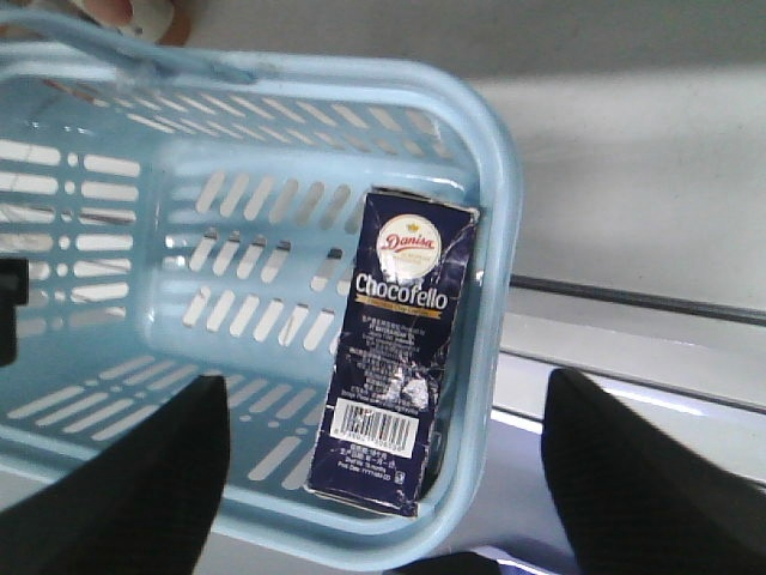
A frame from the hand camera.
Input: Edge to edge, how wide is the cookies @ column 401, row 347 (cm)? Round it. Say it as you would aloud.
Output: Four centimetres
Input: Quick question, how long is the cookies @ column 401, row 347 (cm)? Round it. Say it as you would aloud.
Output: Eleven centimetres
